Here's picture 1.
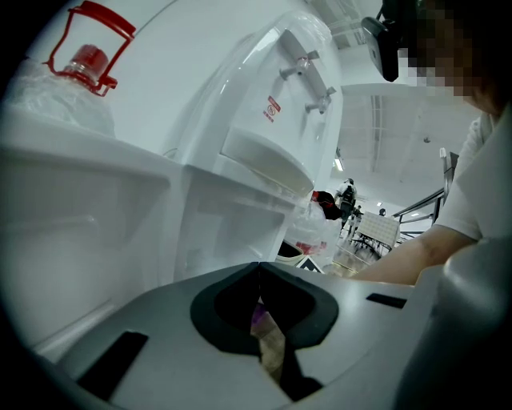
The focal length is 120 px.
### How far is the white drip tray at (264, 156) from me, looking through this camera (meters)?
Roughly 0.140 meters

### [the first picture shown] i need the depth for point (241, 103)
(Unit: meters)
Roughly 0.124 meters

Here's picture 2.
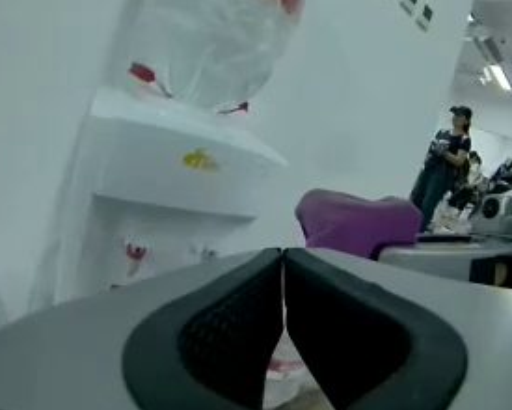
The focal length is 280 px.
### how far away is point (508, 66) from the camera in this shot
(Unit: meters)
Roughly 3.455 meters

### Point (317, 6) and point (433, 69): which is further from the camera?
Point (433, 69)

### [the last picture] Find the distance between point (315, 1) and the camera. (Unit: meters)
Roughly 0.592 meters

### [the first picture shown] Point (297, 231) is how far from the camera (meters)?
Roughly 0.543 meters

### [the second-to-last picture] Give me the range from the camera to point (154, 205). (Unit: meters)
Roughly 0.093 meters

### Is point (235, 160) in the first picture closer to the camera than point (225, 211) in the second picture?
Yep

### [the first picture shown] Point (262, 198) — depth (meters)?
Roughly 0.242 meters

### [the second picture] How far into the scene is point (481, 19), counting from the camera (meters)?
Roughly 2.733 meters

